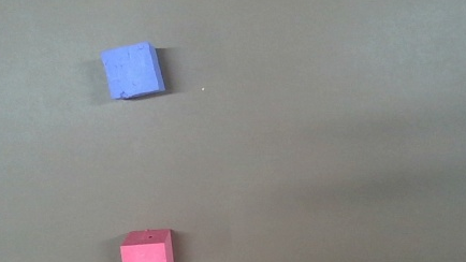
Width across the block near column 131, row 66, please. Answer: roughly 6.6 centimeters
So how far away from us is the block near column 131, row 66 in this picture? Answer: roughly 51.1 centimeters
